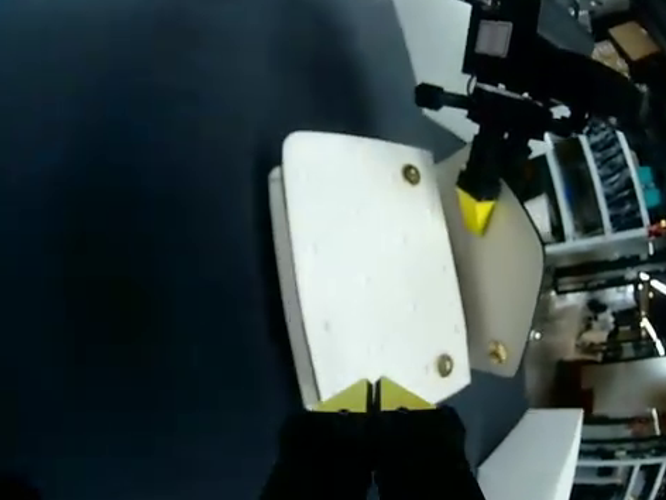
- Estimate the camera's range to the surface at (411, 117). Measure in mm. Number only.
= 387
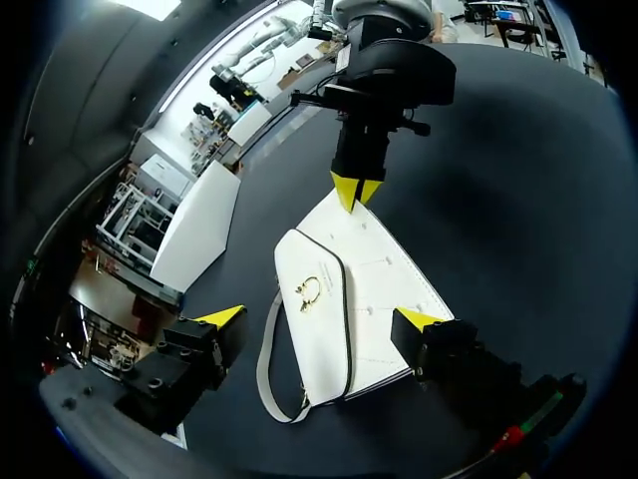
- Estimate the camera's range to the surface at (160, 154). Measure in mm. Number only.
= 3952
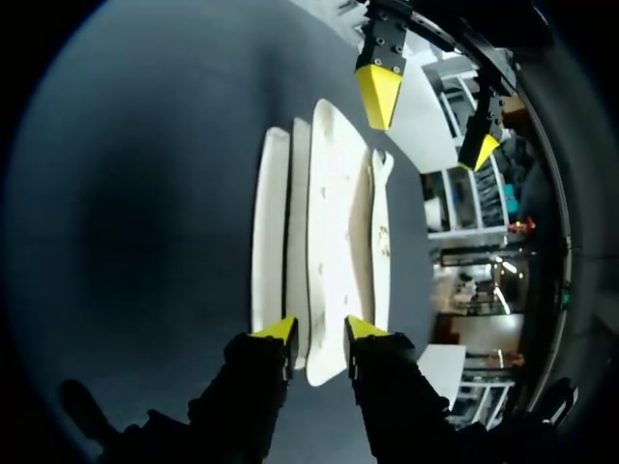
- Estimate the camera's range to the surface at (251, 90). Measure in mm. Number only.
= 150
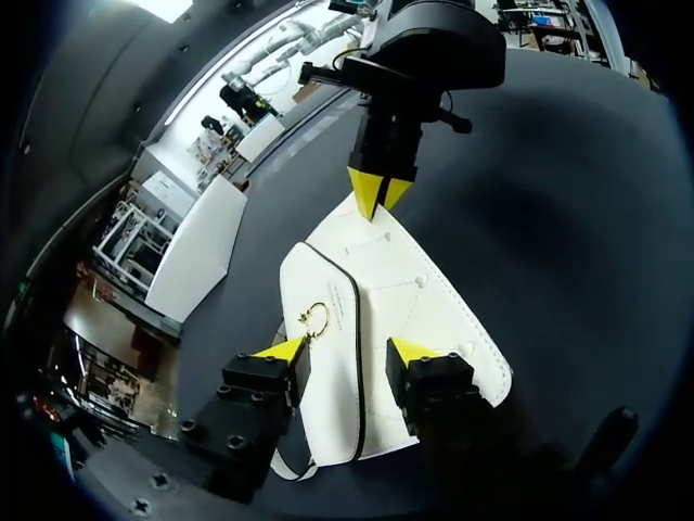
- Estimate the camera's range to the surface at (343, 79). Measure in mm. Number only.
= 120
